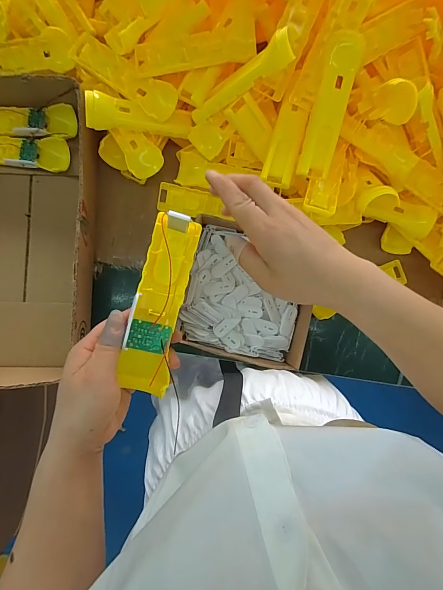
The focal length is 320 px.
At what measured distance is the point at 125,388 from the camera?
30.5 centimetres

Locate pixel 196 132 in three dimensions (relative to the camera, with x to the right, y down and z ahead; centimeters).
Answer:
(-3.7, -24.3, 48.5)

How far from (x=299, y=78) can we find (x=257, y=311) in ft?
1.071

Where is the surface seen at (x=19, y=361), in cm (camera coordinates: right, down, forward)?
(-31.7, 10.5, 50.8)

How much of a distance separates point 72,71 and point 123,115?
141 millimetres

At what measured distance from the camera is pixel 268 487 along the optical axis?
0.684 ft

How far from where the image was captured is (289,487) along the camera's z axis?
0.209 m

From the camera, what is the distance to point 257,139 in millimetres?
467

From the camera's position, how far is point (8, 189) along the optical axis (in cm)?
51.9

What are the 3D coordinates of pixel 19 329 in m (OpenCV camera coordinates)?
(-0.318, 0.055, 0.512)

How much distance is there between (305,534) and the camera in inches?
7.29

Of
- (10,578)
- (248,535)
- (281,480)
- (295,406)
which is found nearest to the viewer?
(248,535)

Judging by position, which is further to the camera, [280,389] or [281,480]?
[280,389]

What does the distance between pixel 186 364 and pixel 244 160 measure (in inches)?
16.80

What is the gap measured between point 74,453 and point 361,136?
0.509 m

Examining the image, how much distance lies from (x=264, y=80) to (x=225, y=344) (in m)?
0.381

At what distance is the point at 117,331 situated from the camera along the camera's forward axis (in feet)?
0.902

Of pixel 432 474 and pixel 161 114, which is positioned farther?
pixel 161 114

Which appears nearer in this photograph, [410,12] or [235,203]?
[235,203]

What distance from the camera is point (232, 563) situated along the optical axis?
17.8 cm

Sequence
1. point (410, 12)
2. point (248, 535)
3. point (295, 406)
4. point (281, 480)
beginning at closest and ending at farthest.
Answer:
point (248, 535), point (281, 480), point (295, 406), point (410, 12)

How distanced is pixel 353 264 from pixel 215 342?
0.947ft

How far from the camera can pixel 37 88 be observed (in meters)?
0.488
